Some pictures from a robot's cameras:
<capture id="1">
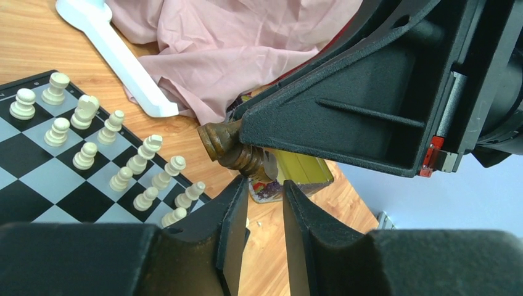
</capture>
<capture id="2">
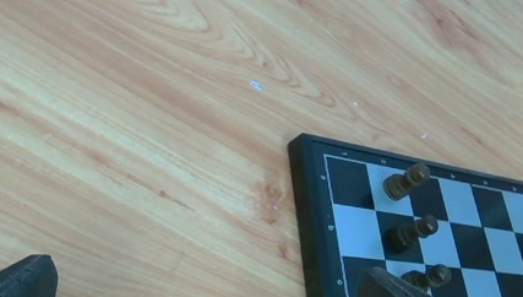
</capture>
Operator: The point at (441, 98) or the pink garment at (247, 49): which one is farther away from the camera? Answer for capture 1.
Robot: pink garment at (247, 49)
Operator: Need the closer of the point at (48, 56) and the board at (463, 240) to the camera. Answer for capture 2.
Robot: point at (48, 56)
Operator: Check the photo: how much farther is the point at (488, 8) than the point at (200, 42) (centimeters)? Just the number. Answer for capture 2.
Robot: 22.6
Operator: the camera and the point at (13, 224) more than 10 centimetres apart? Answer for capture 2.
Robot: yes
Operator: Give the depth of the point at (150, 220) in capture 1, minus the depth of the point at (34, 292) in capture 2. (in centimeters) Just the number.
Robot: 12.8
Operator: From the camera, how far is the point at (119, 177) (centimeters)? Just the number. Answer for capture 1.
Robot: 23.6
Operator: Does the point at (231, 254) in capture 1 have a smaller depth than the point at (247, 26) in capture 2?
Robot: yes
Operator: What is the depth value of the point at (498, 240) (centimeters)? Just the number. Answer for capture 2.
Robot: 37.4
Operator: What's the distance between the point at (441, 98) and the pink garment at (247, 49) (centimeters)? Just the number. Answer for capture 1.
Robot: 33.5
